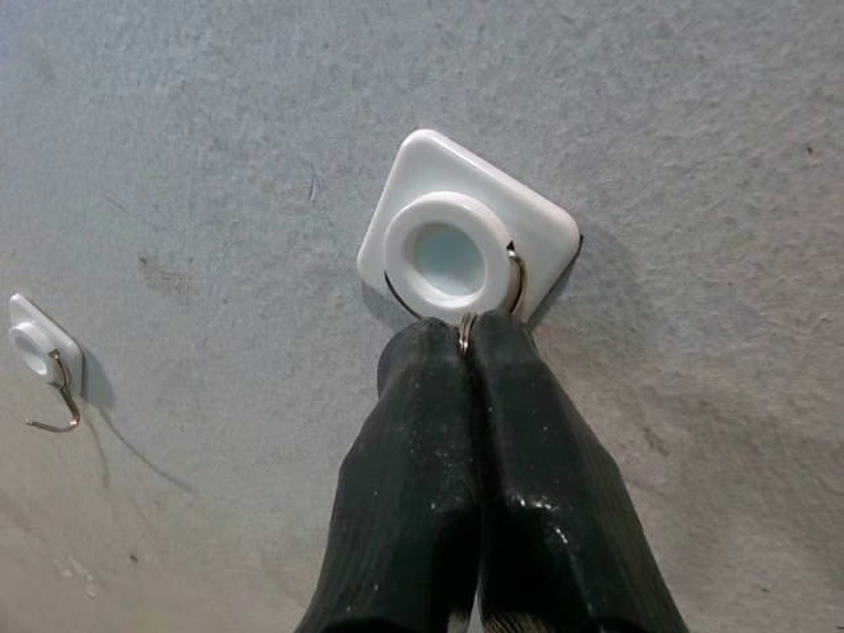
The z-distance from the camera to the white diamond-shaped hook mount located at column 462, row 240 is 10.8 cm.
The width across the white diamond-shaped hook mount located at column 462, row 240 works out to 4.1 cm.
